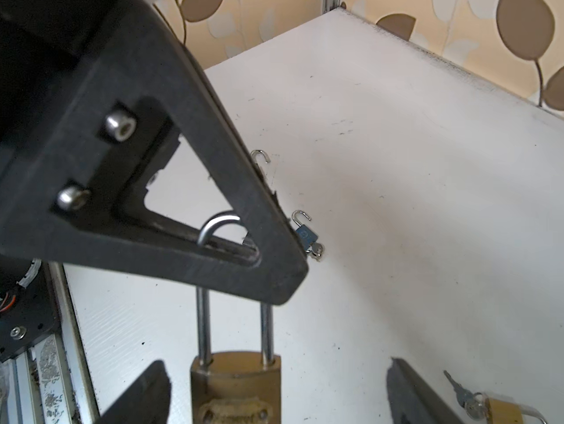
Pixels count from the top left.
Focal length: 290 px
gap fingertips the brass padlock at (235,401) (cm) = 1.5
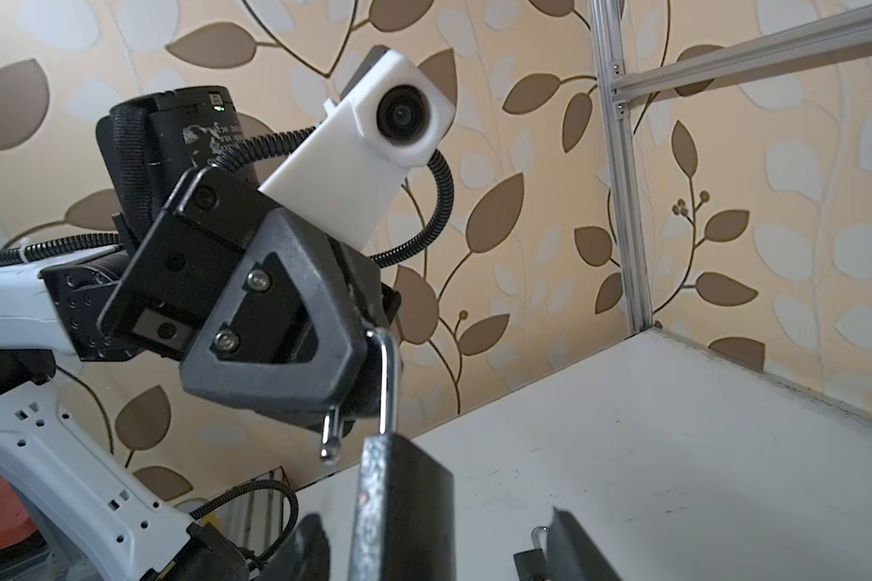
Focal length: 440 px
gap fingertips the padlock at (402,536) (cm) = 1.8
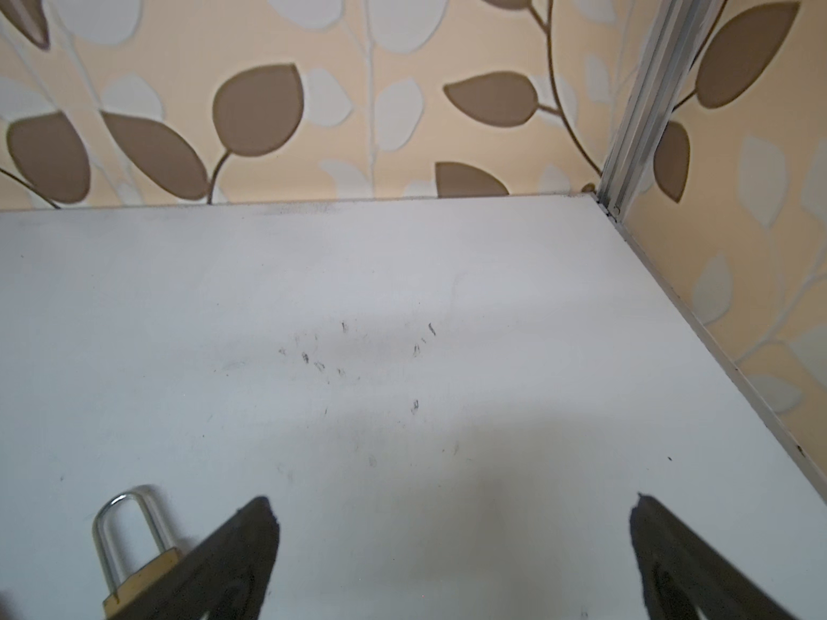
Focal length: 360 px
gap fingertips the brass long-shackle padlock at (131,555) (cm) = 19.5
